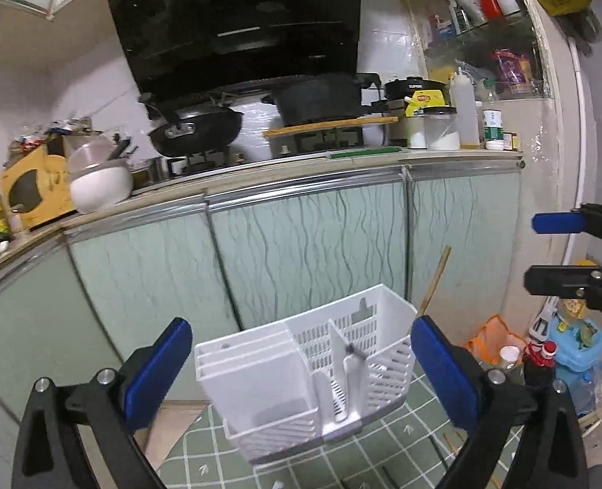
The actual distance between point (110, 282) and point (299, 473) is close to 64 cm.
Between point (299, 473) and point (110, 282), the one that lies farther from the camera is point (110, 282).
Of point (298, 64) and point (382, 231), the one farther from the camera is point (298, 64).
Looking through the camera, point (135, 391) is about 6 cm away.
